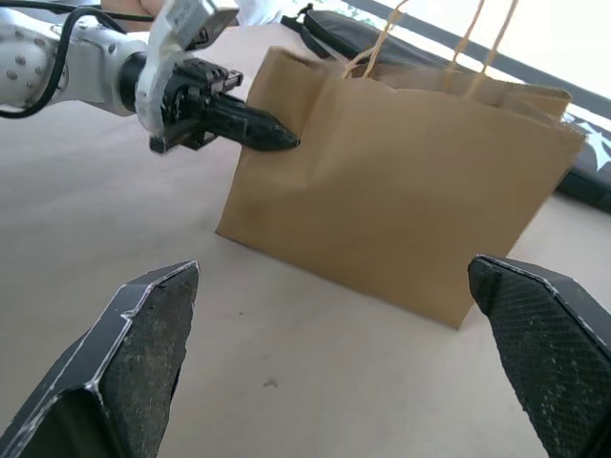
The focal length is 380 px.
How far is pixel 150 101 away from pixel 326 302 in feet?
0.617

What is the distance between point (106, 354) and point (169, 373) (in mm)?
24

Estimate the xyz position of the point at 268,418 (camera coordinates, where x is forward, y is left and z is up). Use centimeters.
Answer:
(20.1, 1.7, -10.2)

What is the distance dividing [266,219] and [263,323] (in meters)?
0.079

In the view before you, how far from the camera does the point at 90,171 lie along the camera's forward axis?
32.6 centimetres

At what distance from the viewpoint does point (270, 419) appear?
0.201 meters

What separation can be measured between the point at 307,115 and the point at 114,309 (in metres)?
0.229

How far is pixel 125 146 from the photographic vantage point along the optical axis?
0.360 meters

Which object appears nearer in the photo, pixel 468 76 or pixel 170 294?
pixel 170 294

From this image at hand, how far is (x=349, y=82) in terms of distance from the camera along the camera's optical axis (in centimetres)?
25.4

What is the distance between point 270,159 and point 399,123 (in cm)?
9.5

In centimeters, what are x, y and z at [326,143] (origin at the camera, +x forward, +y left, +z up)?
(26.3, -1.8, 6.0)

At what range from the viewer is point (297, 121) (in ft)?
0.903

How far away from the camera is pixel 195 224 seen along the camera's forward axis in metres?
0.304

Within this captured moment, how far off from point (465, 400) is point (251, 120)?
23.4cm

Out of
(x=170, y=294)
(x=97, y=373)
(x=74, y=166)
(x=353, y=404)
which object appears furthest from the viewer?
(x=74, y=166)

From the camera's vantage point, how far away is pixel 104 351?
0.199ft

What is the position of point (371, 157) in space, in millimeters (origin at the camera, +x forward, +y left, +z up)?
(251, -47, 47)

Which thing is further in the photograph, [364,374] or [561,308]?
[364,374]

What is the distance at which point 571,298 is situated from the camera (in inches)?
2.73

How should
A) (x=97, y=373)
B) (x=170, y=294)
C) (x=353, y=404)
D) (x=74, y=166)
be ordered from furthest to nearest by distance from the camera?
(x=74, y=166) → (x=353, y=404) → (x=170, y=294) → (x=97, y=373)

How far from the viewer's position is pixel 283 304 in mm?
264

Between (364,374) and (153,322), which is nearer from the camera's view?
(153,322)
